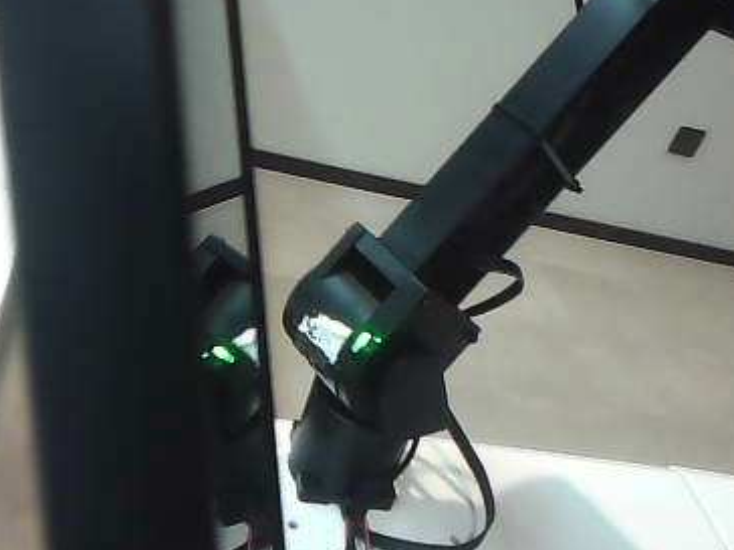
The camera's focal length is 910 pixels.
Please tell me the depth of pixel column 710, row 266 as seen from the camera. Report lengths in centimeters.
I'd say 279.5 cm.
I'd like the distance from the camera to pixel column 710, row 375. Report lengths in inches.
It's about 87.6 in away.
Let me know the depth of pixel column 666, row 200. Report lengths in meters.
It's 2.646 m away.
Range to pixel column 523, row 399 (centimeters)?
I'd say 188.2 cm.
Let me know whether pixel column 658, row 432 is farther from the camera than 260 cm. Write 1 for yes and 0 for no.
0
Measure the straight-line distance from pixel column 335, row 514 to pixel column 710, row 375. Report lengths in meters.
Best guess: 1.931 m.
